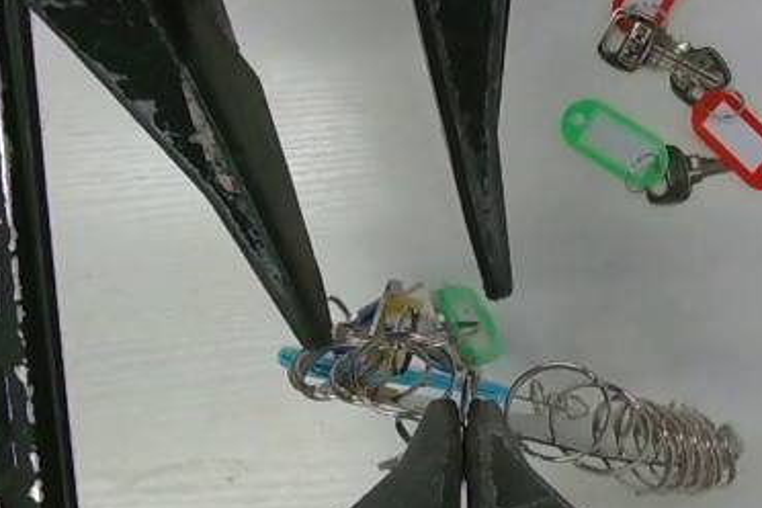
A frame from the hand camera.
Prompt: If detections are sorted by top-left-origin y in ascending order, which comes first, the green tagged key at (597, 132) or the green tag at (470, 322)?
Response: The green tagged key

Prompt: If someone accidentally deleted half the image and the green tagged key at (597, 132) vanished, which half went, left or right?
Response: Right

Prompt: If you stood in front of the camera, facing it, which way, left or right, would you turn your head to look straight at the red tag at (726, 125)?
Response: Left

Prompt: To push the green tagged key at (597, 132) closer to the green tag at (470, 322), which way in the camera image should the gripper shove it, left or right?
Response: Left

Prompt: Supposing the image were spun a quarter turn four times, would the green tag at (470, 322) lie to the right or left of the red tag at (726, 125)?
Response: Left

